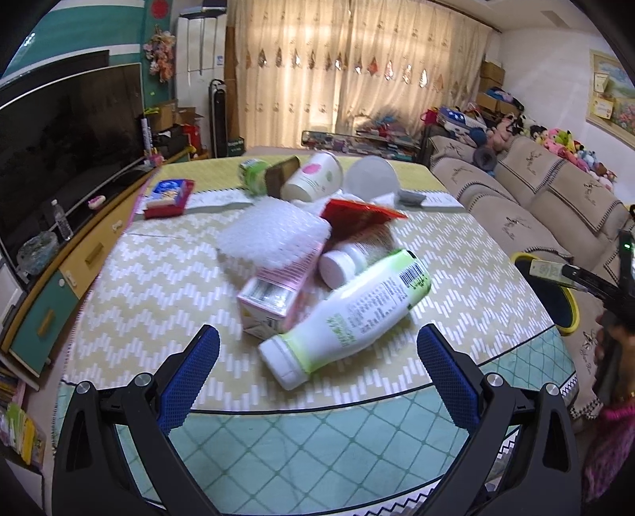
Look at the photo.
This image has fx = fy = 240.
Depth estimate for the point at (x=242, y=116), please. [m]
2.381 meters.

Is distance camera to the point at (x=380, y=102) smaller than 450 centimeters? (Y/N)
Y

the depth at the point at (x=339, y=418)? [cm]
The depth is 15.1 centimeters.

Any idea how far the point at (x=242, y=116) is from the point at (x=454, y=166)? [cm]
It comes to 228.4 centimeters.

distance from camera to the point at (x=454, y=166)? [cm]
About 159.3 centimeters.

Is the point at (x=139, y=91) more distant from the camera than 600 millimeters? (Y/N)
Y

